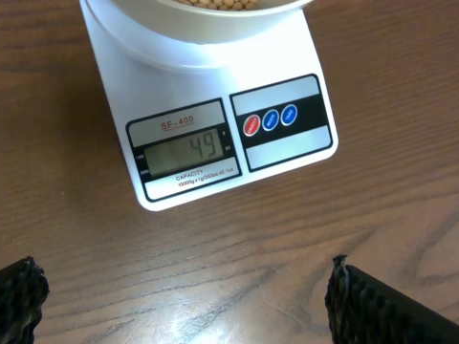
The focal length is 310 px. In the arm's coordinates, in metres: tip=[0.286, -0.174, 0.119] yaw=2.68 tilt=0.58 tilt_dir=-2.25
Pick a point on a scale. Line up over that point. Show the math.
Scale: at (221, 106)
Spot straight below the gripper: (162, 240)
Error right in the picture ~ 0.037 m
Error up in the picture ~ 0.091 m
Picture right, in the arm's axes = (cos(yaw), sin(yaw)) = (cos(2.68), sin(2.68)) = (-0.895, 0.445)
Picture up, in the arm's axes = (-sin(yaw), cos(yaw)) = (-0.445, -0.895)
Move = error right * picture right + error up * picture up = 0.037 * (-0.895, 0.445) + 0.091 * (-0.445, -0.895) = (-0.074, -0.065) m
Target = tip + move = (0.286, -0.174) + (-0.074, -0.065) = (0.212, -0.239) m
Distance to move = sqrt((-0.074)**2 + (-0.065)**2) = 0.098 m
Lined up before moving (within 0.02 m)? 0.098 >= 0.02, so no
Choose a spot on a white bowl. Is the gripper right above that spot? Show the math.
White bowl: at (191, 24)
Spot straight below the gripper: (162, 240)
Error right in the picture ~ 0.007 m
Error up in the picture ~ 0.105 m
Picture right, in the arm's axes = (cos(yaw), sin(yaw)) = (cos(2.68), sin(2.68)) = (-0.895, 0.445)
Picture up, in the arm's axes = (-sin(yaw), cos(yaw)) = (-0.445, -0.895)
Move = error right * picture right + error up * picture up = 0.007 * (-0.895, 0.445) + 0.105 * (-0.445, -0.895) = (-0.053, -0.091) m
Target = tip + move = (0.286, -0.174) + (-0.053, -0.091) = (0.233, -0.265) m
Distance to move = sqrt((-0.053)**2 + (-0.091)**2) = 0.105 m
Lined up (within 0.02 m)? 0.105 >= 0.02, so no
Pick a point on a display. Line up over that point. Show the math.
Display: at (181, 153)
Spot straight below the gripper: (162, 240)
Error right in the picture ~ 0.011 m
Error up in the picture ~ 0.059 m
Picture right, in the arm's axes = (cos(yaw), sin(yaw)) = (cos(2.68), sin(2.68)) = (-0.895, 0.445)
Picture up, in the arm's axes = (-sin(yaw), cos(yaw)) = (-0.445, -0.895)
Move = error right * picture right + error up * picture up = 0.011 * (-0.895, 0.445) + 0.059 * (-0.445, -0.895) = (-0.036, -0.048) m
Target = tip + move = (0.286, -0.174) + (-0.036, -0.048) = (0.250, -0.222) m
Distance to move = sqrt((-0.036)**2 + (-0.048)**2) = 0.060 m
Lined up before moving (within 0.02 m)? 0.060 >= 0.02, so no
